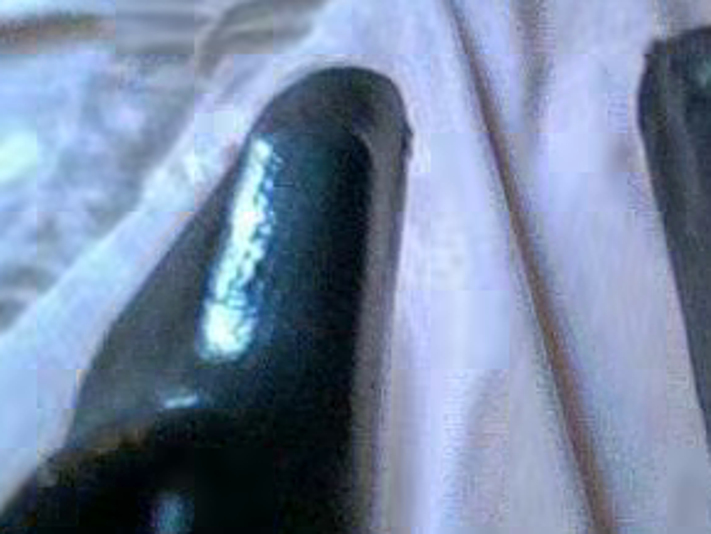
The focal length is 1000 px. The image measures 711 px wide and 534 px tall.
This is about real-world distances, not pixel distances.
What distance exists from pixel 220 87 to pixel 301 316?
562mm

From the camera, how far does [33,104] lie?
2.072 ft

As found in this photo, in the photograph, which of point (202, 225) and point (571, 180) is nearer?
point (202, 225)

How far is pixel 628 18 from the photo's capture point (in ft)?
1.31

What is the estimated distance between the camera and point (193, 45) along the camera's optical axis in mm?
635

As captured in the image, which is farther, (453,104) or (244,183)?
(453,104)

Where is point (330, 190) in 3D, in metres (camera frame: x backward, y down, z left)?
(-0.071, -0.005, 0.002)

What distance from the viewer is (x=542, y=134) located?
1.208 feet

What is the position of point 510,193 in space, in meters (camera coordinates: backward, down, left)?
(-0.355, -0.027, -0.056)

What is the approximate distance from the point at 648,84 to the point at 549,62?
308mm

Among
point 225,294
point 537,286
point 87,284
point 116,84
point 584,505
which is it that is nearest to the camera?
point 225,294

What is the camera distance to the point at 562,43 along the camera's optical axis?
399mm

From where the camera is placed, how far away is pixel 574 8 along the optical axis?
412 millimetres

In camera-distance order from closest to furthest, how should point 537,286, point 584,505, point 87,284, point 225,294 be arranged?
point 225,294 → point 584,505 → point 537,286 → point 87,284

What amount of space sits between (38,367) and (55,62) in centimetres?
34.1

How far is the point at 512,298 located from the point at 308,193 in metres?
0.26

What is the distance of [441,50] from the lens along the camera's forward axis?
415 mm

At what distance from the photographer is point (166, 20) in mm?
654

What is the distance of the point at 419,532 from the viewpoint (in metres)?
0.28

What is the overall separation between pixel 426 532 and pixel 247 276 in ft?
0.74

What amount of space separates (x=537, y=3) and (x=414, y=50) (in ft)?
0.19

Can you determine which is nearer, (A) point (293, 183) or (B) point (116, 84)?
(A) point (293, 183)

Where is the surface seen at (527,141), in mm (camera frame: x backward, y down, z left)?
(-369, -47, -65)
